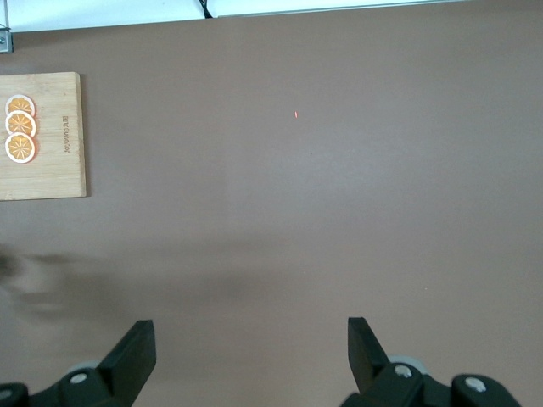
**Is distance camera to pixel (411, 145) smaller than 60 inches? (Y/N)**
Y

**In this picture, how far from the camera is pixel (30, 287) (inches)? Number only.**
25.4

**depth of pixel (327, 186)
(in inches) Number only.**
24.5

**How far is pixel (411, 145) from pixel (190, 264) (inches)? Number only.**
18.9

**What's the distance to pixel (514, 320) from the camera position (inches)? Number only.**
24.3

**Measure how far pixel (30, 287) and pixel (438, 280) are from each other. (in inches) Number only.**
31.4

